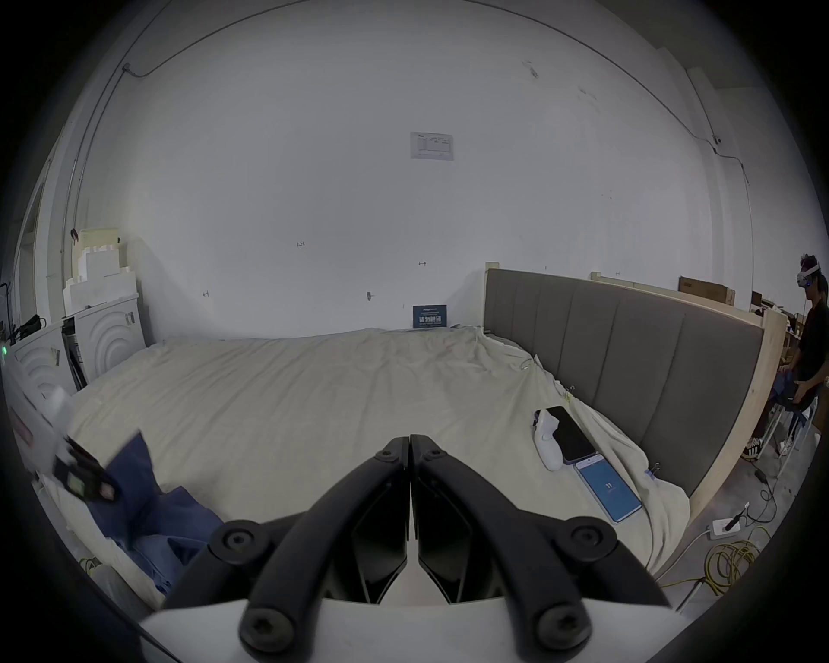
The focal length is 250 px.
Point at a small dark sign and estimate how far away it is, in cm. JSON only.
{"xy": [427, 316], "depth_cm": 127.9}
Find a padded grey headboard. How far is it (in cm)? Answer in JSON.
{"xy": [620, 358], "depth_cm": 38.8}
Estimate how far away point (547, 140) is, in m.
1.051
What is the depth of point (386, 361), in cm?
82.8
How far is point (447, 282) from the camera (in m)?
1.242
